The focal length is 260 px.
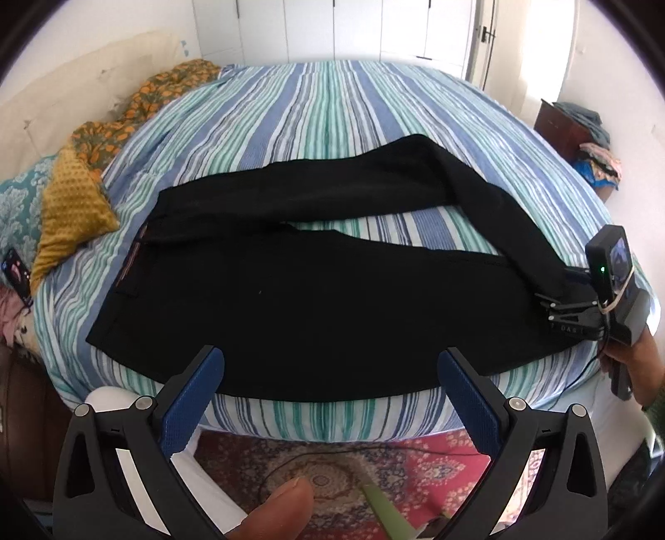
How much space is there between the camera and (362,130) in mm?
497

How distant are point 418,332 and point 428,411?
0.076 meters

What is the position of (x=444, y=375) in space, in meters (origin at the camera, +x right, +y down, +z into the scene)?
(0.051, 0.046, 0.101)

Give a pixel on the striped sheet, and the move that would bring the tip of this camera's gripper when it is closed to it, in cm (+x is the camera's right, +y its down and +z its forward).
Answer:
[333,104], offset (0.9, -51.8, 48.1)

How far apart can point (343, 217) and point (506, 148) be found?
529 mm

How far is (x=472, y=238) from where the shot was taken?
31.4 cm

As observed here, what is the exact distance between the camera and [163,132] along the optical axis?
0.525m

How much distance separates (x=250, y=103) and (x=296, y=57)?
4.773ft

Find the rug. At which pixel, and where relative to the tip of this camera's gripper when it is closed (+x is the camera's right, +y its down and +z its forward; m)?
(374,465), offset (0.107, 0.423, 0.348)

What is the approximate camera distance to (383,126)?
0.511 m

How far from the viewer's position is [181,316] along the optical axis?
240 mm

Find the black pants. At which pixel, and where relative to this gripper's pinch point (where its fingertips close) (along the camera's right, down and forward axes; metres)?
(291, 291), offset (-0.039, -0.017, 0.129)

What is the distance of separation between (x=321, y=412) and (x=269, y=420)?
0.051m

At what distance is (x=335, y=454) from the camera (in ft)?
1.640

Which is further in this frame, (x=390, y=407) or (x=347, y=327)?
(x=347, y=327)

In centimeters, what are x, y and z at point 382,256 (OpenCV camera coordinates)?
(6.0, -2.1, 28.8)

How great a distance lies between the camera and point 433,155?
0.349 metres

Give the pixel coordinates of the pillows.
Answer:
(70,208)

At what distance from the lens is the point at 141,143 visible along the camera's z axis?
1.559 feet

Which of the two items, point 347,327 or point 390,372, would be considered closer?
point 390,372

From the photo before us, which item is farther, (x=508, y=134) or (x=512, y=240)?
(x=508, y=134)
